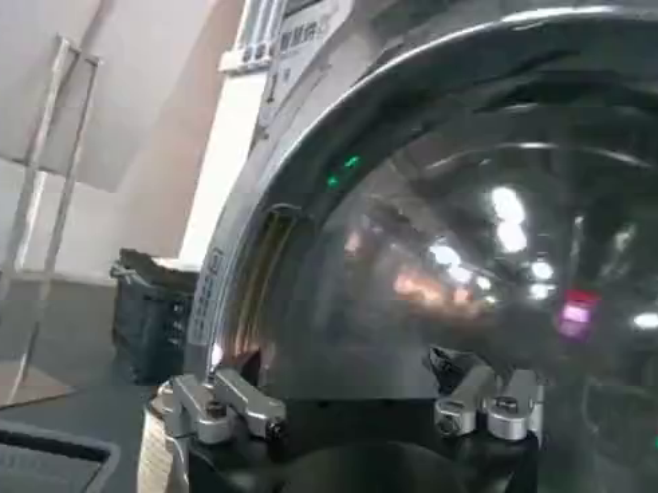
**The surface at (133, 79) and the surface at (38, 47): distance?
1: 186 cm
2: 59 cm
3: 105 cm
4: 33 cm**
4

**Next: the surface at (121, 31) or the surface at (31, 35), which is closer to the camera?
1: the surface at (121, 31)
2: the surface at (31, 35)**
2

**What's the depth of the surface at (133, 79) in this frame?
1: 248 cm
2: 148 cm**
2

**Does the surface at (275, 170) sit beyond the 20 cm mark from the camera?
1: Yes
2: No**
1

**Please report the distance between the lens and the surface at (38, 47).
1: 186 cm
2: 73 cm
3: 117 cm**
3

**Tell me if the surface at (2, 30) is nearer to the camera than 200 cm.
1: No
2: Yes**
2

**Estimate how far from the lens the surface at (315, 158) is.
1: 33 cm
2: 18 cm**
1

